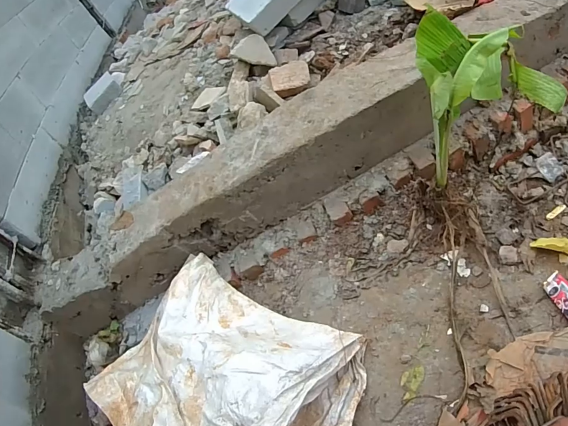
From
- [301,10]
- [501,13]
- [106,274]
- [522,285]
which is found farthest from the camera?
[301,10]

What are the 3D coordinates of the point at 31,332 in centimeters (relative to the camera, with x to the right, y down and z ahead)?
(-72.4, 33.3, 87.1)

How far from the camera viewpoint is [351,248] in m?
0.810

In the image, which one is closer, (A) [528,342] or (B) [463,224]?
(A) [528,342]

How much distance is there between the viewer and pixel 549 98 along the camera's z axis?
44.4 centimetres

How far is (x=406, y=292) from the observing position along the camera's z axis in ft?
2.287

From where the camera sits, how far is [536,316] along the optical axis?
569mm

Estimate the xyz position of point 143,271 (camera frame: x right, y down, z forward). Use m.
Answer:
(-0.343, 0.140, 0.877)

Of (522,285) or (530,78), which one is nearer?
(530,78)

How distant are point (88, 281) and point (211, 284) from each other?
0.338m

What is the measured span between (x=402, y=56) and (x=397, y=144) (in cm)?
19.6

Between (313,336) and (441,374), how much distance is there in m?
0.246

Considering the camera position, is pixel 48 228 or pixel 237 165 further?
pixel 48 228

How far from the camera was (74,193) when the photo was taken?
4.227 ft

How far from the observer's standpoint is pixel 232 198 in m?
0.788

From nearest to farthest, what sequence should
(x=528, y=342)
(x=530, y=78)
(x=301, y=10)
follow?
(x=530, y=78) < (x=528, y=342) < (x=301, y=10)

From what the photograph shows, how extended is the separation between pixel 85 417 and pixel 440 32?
47.35 inches

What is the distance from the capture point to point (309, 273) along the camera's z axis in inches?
32.28

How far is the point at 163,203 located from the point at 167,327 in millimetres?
280

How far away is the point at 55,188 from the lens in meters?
1.185

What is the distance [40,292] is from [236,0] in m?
1.033

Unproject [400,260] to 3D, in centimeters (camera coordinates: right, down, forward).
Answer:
(23.5, 9.9, 75.2)

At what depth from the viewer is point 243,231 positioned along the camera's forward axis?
865mm
